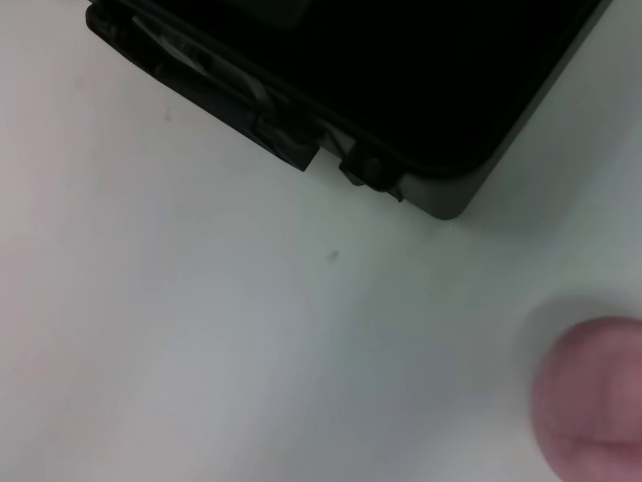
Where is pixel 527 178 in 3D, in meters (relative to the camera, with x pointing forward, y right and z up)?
(0.294, 0.092, 0.028)

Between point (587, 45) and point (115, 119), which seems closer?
point (587, 45)

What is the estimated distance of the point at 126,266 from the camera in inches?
12.82

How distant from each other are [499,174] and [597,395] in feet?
0.335

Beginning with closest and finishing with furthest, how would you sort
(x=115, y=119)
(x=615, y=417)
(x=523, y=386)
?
(x=615, y=417)
(x=523, y=386)
(x=115, y=119)

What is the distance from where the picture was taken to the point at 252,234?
313mm

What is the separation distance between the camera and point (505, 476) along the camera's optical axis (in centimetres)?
28.3

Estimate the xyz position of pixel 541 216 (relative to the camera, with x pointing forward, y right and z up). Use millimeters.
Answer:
(292, 98, 11)

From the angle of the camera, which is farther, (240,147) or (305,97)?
(240,147)

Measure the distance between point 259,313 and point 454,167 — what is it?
0.138m

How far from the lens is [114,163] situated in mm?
335

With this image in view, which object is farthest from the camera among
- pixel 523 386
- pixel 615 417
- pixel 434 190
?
pixel 523 386

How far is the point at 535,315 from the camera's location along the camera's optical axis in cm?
28.9

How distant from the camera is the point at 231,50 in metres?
0.234

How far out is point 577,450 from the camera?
0.257 metres

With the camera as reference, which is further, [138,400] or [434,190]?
[138,400]

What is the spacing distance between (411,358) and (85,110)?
0.211 metres

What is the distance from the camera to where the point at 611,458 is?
0.821 feet

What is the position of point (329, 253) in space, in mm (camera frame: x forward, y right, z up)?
(305, 4, -6)

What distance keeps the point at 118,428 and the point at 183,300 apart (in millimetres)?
69

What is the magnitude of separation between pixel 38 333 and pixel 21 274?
3.3 cm

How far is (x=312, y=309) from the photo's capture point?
11.95 inches

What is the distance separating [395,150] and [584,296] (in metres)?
0.131
